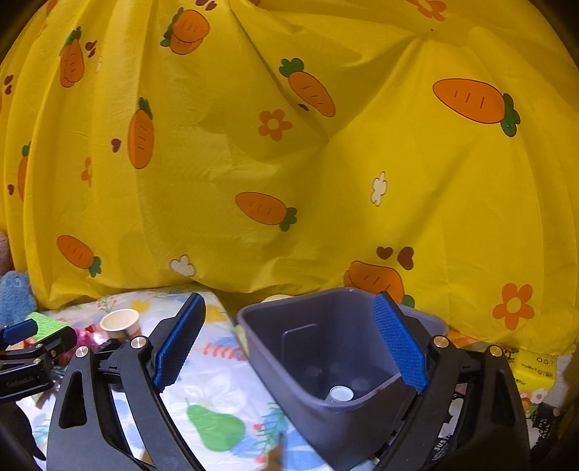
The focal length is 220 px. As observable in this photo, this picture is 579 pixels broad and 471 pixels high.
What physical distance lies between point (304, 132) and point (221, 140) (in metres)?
0.21

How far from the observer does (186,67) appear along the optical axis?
421mm

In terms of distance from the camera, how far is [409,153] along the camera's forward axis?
35.0 cm

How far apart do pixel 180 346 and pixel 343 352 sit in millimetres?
405

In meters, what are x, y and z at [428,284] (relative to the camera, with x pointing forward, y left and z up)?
(0.367, -0.273, -0.092)

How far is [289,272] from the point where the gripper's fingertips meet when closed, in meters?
0.49

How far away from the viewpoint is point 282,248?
60.9cm

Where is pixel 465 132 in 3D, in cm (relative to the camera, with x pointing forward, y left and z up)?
(24.2, -28.3, 16.7)

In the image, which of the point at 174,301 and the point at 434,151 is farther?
the point at 174,301

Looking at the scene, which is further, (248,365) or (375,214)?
(375,214)

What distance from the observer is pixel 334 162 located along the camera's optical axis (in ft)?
1.78

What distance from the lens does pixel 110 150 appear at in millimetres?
338

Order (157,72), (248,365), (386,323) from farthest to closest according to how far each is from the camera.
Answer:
1. (157,72)
2. (248,365)
3. (386,323)

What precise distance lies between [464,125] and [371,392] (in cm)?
38.6

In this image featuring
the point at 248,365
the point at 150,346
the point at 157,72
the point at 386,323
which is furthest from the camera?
the point at 157,72

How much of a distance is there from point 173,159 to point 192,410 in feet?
1.64

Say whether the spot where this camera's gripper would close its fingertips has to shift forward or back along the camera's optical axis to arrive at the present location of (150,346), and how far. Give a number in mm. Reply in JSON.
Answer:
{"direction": "back", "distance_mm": 63}

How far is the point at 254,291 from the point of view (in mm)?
582

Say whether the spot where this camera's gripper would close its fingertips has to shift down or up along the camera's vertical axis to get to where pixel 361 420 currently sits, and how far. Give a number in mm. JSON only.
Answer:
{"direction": "down", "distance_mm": 129}

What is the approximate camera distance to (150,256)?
1.418 feet

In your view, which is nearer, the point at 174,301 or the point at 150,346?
the point at 150,346

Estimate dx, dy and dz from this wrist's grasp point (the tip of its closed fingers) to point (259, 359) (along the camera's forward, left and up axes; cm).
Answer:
(12.0, 3.7, -11.7)

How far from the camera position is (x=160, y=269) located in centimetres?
45.1

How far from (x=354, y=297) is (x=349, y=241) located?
0.17 meters

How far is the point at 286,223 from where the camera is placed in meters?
0.59

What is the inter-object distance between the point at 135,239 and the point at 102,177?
0.17 m

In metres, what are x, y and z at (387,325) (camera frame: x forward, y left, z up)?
(0.093, -0.047, -0.042)
